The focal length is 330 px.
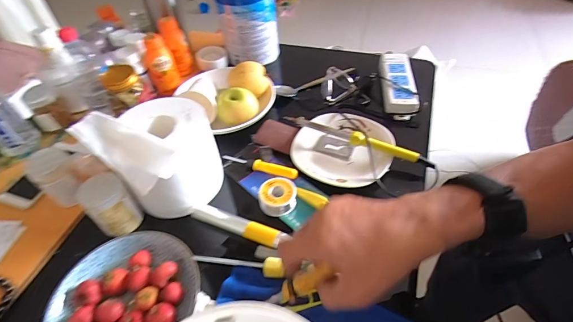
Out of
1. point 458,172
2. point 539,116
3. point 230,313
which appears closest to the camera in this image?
point 230,313

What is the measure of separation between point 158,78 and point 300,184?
1.206ft

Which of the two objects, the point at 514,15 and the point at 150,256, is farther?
the point at 514,15

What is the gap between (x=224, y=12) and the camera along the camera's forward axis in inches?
26.16

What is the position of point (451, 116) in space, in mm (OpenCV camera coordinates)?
(1055, -283, 2135)

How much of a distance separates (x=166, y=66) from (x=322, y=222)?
1.630 feet

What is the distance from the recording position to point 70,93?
625mm

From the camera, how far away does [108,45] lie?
667mm

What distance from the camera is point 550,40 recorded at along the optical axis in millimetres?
1755

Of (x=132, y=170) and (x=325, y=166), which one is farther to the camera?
(x=325, y=166)

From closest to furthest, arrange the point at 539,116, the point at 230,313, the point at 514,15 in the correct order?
the point at 230,313 → the point at 539,116 → the point at 514,15

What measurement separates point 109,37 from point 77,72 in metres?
0.120

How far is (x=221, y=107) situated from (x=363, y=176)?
10.70 inches

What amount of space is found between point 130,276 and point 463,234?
380 millimetres

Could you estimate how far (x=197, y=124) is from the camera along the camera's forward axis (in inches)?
19.36

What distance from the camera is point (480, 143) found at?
2.203 m

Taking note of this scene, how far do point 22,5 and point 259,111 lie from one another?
994 mm

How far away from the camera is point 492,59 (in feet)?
6.110

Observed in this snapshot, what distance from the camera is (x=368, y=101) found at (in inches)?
25.67

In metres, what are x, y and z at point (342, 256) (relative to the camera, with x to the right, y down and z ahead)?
(0.048, 0.082, 0.288)

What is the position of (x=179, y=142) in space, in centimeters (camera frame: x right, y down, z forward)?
(-15.1, -2.6, 46.4)

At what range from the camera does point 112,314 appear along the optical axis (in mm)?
389

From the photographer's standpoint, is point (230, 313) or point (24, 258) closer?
point (230, 313)
